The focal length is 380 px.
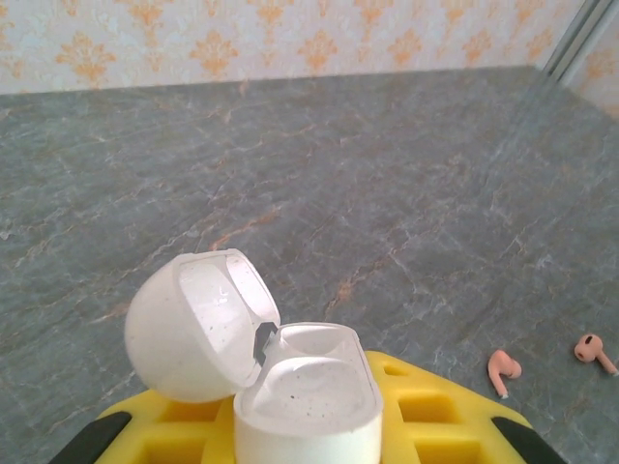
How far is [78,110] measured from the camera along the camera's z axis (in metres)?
0.42

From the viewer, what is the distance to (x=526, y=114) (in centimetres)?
56.1

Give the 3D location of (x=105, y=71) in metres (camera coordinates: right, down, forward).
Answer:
(-0.233, -0.190, 0.442)

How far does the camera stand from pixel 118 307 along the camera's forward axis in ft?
0.90

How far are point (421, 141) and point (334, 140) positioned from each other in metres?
0.11

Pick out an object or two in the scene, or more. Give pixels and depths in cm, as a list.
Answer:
- white charging case [308, 391]: 5.9 cm

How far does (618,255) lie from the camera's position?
1.261ft

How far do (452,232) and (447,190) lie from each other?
0.06 metres

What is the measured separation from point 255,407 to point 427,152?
0.45 meters

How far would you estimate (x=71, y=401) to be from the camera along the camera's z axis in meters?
0.23

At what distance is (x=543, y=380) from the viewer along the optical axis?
28.2 centimetres

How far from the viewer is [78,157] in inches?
14.55

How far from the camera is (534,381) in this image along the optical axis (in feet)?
0.92

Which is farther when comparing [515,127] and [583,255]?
[515,127]

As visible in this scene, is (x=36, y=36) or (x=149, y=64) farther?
(x=149, y=64)

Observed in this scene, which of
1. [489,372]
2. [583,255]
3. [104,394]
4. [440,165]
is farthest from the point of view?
[440,165]

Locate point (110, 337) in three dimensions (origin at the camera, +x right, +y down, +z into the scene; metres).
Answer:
(-0.133, 0.072, 0.258)

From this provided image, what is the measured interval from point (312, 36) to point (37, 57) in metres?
0.32
